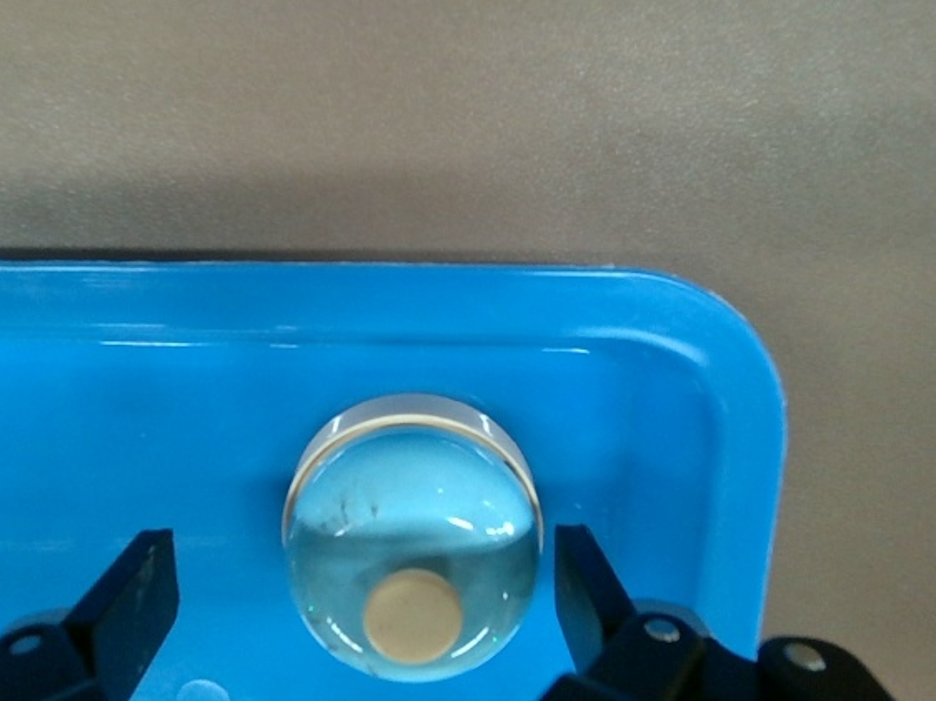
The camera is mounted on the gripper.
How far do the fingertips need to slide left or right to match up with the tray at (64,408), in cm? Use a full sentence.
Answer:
The left-right offset of the tray at (64,408) with respect to the end effector is 8 cm to the left.
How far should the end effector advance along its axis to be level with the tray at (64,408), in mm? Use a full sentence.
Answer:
Along the tool axis, the tray at (64,408) sits beyond the tool tip by 6 mm.
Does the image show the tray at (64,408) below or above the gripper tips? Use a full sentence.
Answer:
In the image, the tray at (64,408) is above the gripper tips.
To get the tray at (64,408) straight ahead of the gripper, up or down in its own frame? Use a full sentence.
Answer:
For pointing at the tray at (64,408), the required vertical shift in the tool frame is up.
